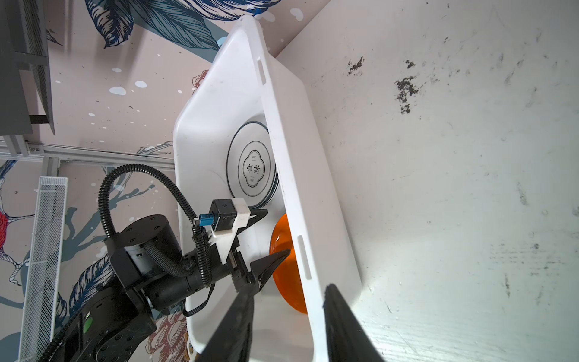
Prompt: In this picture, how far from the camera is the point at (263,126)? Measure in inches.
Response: 17.0

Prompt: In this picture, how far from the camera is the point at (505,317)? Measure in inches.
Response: 7.9

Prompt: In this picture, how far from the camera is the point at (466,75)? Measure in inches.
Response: 9.1

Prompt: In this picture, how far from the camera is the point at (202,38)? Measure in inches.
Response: 16.1

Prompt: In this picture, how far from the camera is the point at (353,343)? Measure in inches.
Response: 2.4

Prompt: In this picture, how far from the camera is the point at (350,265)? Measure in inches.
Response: 11.0

